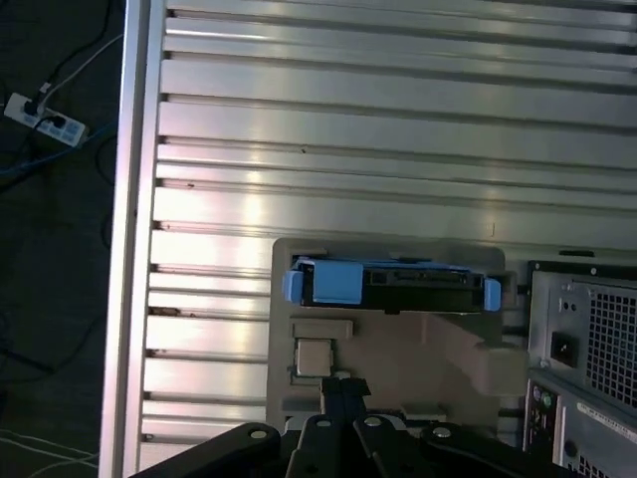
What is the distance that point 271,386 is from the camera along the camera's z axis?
0.360 metres

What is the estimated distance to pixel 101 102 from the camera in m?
1.193

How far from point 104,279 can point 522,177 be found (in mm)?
1186

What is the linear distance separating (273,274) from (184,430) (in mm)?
170

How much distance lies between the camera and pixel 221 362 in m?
0.367

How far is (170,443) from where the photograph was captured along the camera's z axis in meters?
0.368

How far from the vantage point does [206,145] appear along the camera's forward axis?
1.213 feet

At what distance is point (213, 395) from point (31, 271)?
3.674 feet

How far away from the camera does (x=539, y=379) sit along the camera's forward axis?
34.6 cm

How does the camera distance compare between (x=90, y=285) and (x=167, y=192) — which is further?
(x=90, y=285)

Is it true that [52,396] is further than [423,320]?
Yes

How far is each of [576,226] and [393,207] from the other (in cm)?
18.0

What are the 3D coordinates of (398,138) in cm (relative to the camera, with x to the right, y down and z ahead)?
(7.7, -10.0, 37.2)

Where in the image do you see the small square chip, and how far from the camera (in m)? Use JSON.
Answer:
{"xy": [314, 357], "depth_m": 0.353}

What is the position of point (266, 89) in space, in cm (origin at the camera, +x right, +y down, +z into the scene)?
(-4.7, -14.6, 36.9)

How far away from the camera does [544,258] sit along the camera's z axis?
377 millimetres

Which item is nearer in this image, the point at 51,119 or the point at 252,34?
the point at 252,34

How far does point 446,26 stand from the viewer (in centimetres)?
37.4
